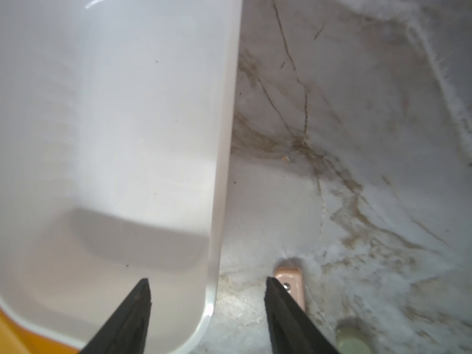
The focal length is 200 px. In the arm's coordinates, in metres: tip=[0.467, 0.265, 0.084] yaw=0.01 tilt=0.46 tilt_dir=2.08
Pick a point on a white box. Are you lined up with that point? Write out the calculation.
White box: at (98, 123)
Going straight down, the gripper lands at: (213, 282)
Error right in the picture ~ -0.121 m
Error up in the picture ~ 0.089 m
Picture right, in the arm's axes = (cos(yaw), sin(yaw)) = (cos(0.01), sin(0.01)) = (1.000, 0.010)
Picture up, in the arm's axes = (-sin(yaw), cos(yaw)) = (-0.010, 1.000)
Move = error right * picture right + error up * picture up = -0.121 * (1.000, 0.010) + 0.089 * (-0.010, 1.000) = (-0.122, 0.088) m
Target = tip + move = (0.467, 0.265) + (-0.122, 0.088) = (0.345, 0.353) m
Distance to move = sqrt((-0.122)**2 + 0.088**2) = 0.150 m
Lined up (within 0.02 m)? 0.150 >= 0.02, so no
